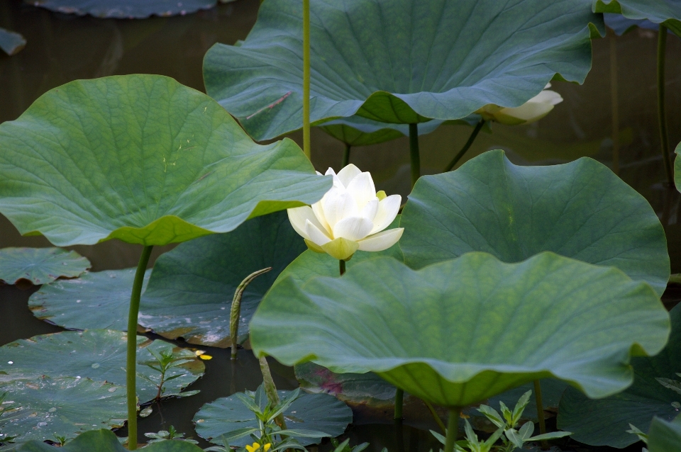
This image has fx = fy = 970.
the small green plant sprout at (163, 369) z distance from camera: 1.5m
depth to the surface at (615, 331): 1.1m
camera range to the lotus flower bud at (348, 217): 1.3m
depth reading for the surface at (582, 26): 1.8m
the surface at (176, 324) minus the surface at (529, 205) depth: 0.4m
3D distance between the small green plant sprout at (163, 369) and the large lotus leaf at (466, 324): 0.6m
